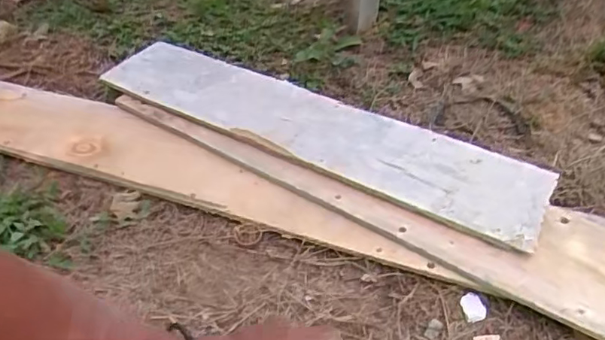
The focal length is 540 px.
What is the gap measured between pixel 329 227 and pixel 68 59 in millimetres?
629

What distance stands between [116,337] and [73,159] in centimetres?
47.5

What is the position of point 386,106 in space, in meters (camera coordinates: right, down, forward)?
(0.120, -0.091, 0.778)

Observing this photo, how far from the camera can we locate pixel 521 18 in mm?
859

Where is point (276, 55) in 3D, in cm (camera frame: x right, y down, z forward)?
(-4.3, -18.9, 89.3)

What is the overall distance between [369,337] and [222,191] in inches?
9.81

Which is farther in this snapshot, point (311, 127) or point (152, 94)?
point (152, 94)

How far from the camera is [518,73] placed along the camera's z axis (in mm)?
785

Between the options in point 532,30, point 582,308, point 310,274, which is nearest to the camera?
point 582,308

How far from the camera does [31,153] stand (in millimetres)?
760

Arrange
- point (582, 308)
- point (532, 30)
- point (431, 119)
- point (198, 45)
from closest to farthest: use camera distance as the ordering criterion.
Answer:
point (582, 308)
point (431, 119)
point (532, 30)
point (198, 45)

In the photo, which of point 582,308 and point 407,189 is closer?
point 582,308

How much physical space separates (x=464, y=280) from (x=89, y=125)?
22.41 inches

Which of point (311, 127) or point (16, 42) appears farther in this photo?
point (16, 42)

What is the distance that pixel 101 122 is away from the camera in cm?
80.0

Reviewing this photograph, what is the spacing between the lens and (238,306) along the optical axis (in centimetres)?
55.6

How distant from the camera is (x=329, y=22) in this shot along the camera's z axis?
3.054ft

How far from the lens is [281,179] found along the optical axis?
65.3 centimetres

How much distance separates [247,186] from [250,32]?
40.2 centimetres

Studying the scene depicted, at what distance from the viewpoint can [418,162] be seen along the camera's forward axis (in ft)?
2.10

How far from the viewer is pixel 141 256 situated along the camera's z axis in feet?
2.03

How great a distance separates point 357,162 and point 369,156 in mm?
17

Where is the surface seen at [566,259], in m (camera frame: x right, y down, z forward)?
(0.259, 0.087, 0.532)
